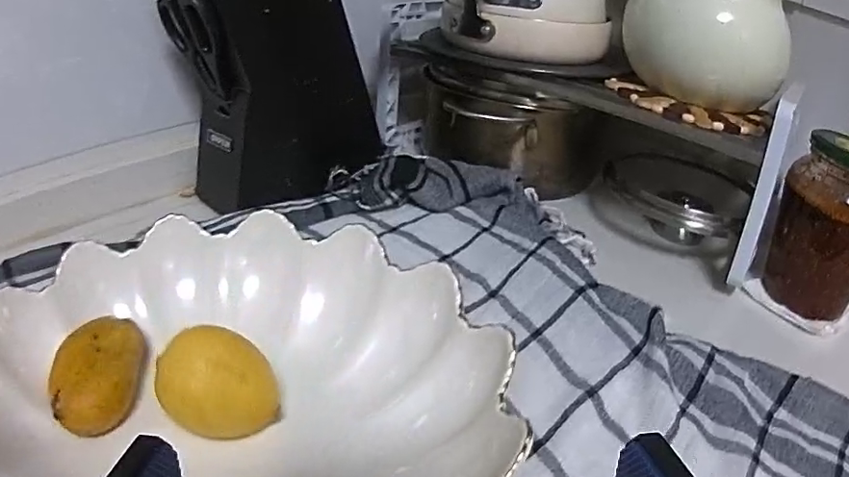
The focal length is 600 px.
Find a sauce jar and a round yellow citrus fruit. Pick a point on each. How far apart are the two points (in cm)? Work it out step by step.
Sauce jar: at (835, 208), depth ~ 36.4 cm
Round yellow citrus fruit: at (215, 382), depth ~ 27.6 cm
Gap in the image plane ~ 43.6 cm
Depth gap = 36.4 - 27.6 = 8.8 cm
Straight-line distance = sqrt(gap in the image plane**2 + depth gap**2) = sqrt(43.6**2 + 8.8**2) = 44.5 cm
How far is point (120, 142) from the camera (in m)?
0.503
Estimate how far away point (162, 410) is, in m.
0.301
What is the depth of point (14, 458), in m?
0.245
